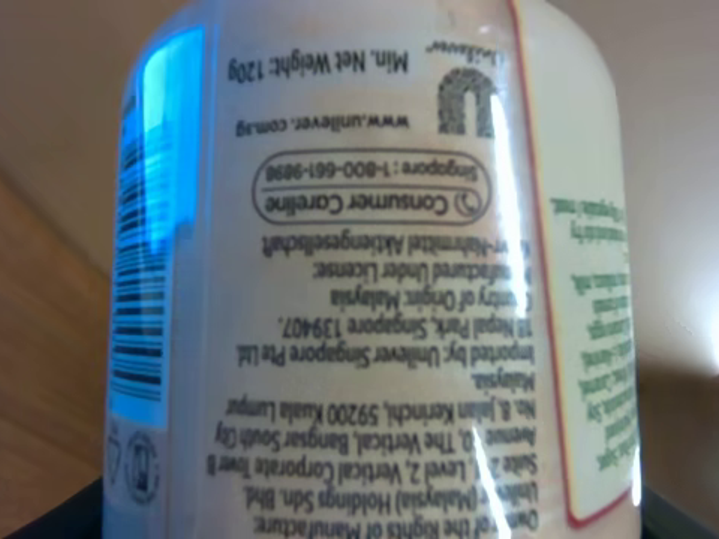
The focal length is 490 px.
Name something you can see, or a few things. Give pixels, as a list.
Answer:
- barcode (141, 285)
- white jar (345, 270)

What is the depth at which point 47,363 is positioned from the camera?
299 millimetres

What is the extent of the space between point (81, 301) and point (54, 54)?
0.187 m

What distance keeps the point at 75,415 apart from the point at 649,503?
35.5 centimetres

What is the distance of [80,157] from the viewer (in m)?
0.256

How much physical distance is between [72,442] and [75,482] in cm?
2.8

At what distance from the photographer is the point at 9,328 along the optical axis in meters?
0.267

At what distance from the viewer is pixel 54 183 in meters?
0.274

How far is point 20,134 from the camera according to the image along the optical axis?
239 mm

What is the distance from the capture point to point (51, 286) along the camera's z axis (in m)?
0.303

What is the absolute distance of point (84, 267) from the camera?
0.341 m

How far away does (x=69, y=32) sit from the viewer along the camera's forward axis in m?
0.193

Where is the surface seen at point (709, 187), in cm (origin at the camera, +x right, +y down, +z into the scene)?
(21.1, -4.9, 28.5)

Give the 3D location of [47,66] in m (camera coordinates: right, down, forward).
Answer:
(-0.132, -0.086, 0.206)
